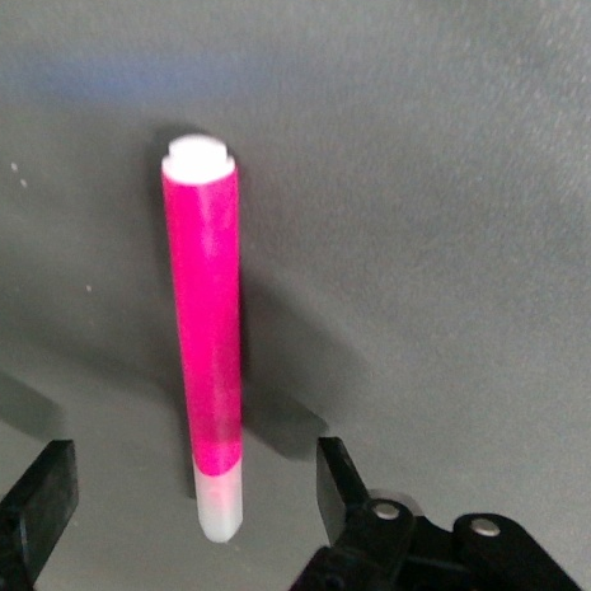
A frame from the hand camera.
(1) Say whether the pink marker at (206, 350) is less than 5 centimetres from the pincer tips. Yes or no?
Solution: No.
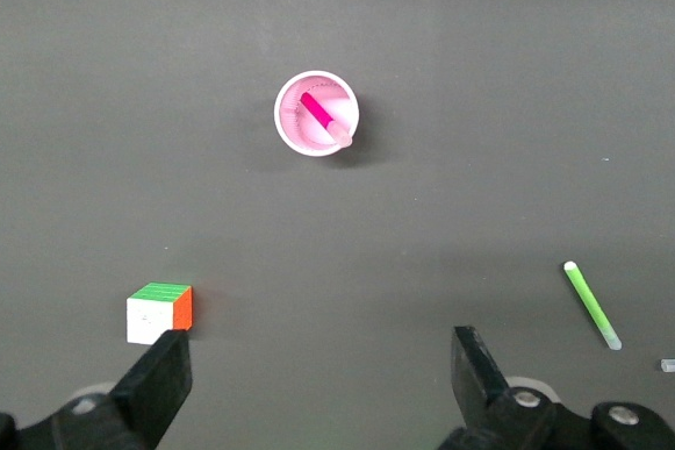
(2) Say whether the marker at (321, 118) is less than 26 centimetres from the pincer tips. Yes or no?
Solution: No.
